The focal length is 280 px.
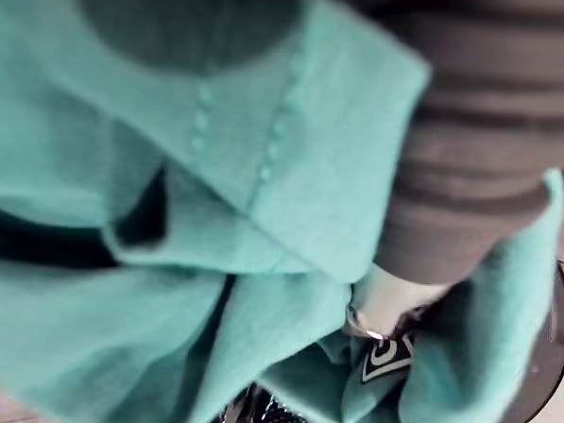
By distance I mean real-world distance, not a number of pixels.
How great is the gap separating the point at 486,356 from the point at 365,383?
36 millimetres

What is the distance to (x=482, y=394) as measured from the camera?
79mm

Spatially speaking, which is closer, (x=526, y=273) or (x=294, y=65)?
(x=294, y=65)

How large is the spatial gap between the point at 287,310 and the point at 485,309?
5.3 cm

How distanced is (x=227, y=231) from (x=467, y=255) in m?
0.05

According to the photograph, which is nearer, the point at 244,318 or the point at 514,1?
the point at 514,1

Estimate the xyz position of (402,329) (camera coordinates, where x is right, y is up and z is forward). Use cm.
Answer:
(3.6, -3.6, 8.5)

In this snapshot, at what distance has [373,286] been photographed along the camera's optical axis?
74mm

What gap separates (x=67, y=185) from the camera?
0.150ft

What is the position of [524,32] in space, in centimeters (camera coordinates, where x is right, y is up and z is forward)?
(3.4, 2.5, 3.9)

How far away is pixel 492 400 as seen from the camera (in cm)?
8.0

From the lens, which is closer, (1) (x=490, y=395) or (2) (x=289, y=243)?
(2) (x=289, y=243)

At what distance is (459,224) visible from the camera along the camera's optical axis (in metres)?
0.06

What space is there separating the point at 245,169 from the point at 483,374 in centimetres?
8.8

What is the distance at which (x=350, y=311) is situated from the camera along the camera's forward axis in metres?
0.09

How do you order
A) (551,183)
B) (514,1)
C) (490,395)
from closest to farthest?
(514,1), (551,183), (490,395)

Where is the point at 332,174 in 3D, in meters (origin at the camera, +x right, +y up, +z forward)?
(0.008, 0.006, 0.048)

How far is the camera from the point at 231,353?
2.63 inches

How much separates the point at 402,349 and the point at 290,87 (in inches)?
3.25

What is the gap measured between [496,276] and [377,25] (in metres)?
0.07

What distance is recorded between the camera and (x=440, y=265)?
0.06 metres

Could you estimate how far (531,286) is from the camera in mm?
71

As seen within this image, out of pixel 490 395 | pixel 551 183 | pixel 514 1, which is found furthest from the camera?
pixel 490 395
